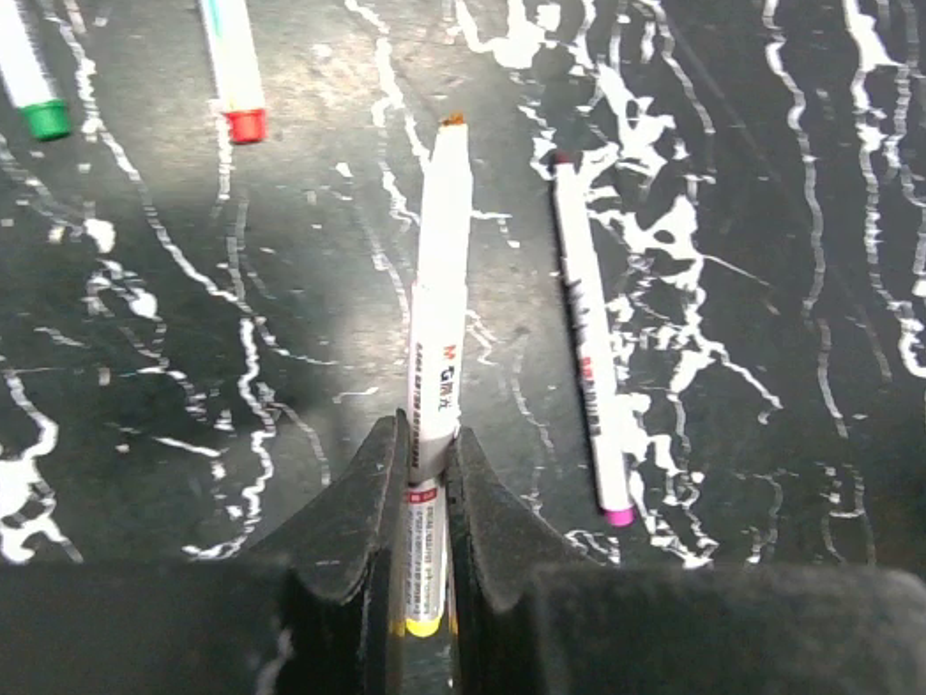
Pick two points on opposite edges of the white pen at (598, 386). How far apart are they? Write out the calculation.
True size ≈ 13.0 cm
Opposite edges: (566, 157), (618, 526)
Apparent size = √((618 - 566)² + (526 - 157)²) = 373 px
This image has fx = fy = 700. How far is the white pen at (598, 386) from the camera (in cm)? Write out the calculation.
Depth = focal length · true size / apparent size = 700 · 13.0 / 373 = 24.4 cm
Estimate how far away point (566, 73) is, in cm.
21.6
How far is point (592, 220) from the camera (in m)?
0.230
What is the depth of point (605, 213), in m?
0.230
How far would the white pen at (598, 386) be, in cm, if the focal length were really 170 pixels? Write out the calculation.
Depth = focal length · true size / apparent size = 170 · 13.0 / 373 = 5.9 cm
